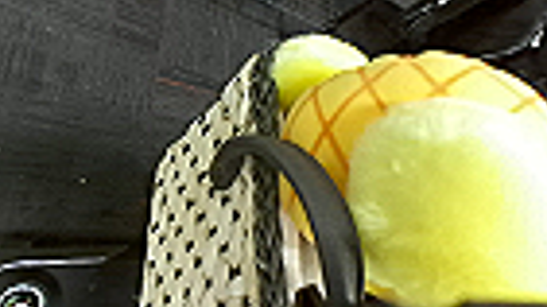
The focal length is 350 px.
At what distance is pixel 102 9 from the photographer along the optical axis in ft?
2.769

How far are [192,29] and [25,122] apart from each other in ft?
1.647

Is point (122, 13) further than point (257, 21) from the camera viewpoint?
No

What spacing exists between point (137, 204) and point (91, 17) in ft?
1.518

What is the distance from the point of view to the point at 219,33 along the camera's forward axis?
41.34 inches

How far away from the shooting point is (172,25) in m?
0.958

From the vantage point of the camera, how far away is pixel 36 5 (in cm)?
75.3

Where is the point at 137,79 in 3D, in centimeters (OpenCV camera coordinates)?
(-34.0, -18.5, 86.0)

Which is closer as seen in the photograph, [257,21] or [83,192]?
[83,192]

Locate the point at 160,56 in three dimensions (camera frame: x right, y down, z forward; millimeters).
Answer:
(-299, -258, 915)

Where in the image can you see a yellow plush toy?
(451, 196)

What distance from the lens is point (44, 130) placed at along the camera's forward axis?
711mm

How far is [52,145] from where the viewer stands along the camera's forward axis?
71.4 cm

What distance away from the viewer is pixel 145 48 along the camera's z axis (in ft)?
2.928

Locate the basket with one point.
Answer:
(215, 238)

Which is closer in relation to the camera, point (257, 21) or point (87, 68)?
point (87, 68)

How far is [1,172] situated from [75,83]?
0.789 feet

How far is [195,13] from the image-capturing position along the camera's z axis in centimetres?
101.5

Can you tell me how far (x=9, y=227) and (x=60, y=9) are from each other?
1.615 feet
